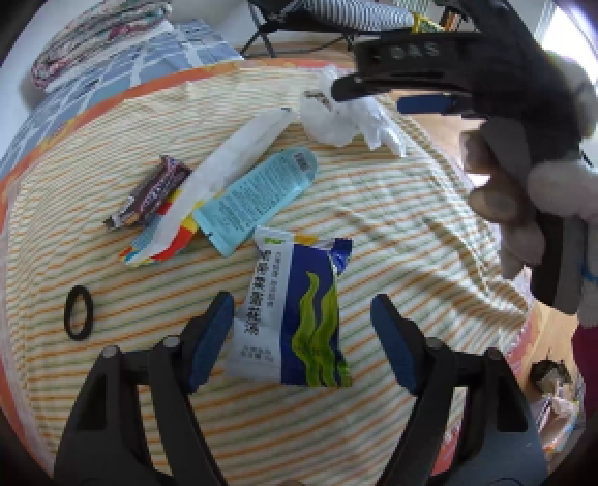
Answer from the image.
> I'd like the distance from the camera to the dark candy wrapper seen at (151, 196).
5.6 inches.
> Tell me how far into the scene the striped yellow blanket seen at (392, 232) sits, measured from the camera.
6.9 inches.
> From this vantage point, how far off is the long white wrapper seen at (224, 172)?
6.3 inches.
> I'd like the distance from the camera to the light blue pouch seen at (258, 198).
6.2 inches.
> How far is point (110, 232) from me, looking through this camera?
5.3 inches.
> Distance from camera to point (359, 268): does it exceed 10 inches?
No.
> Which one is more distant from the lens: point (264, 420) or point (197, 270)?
Point (197, 270).
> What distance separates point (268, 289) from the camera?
4.8 inches.
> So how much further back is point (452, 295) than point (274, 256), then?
0.8 inches.
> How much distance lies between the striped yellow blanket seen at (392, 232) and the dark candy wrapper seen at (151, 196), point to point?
7.4 inches.
